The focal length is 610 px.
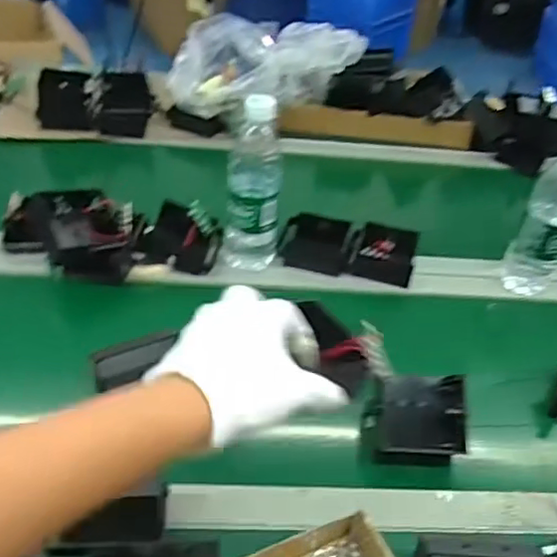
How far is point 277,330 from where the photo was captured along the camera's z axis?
428 mm

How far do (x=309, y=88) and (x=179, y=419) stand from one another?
87.9 centimetres

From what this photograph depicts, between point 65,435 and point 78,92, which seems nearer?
point 65,435

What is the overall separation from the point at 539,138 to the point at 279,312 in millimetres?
860

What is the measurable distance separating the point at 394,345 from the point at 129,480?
2.210 ft

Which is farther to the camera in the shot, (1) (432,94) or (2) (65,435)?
(1) (432,94)

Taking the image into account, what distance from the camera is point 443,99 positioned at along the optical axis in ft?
3.715

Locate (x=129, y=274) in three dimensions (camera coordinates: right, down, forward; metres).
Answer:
(-0.185, -0.006, 0.763)

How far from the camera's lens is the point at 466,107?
3.863 feet

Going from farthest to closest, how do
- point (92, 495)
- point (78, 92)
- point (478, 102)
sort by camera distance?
point (478, 102)
point (78, 92)
point (92, 495)

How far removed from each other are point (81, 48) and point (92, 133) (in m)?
0.779

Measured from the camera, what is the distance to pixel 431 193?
1.197 m

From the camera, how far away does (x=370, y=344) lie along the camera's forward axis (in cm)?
45.5

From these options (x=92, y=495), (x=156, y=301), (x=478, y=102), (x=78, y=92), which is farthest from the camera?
(x=478, y=102)

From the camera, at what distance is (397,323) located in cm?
92.6

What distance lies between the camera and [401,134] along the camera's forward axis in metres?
1.106

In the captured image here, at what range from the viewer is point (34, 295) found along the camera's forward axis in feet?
2.620

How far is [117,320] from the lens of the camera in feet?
2.626

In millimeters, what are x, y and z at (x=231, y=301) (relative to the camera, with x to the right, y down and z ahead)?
(-35, 17, 447)

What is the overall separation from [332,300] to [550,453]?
0.379 m

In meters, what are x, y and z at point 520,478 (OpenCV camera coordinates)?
(0.252, 0.209, 0.638)

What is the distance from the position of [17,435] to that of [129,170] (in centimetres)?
87.4

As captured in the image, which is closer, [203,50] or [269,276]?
[269,276]
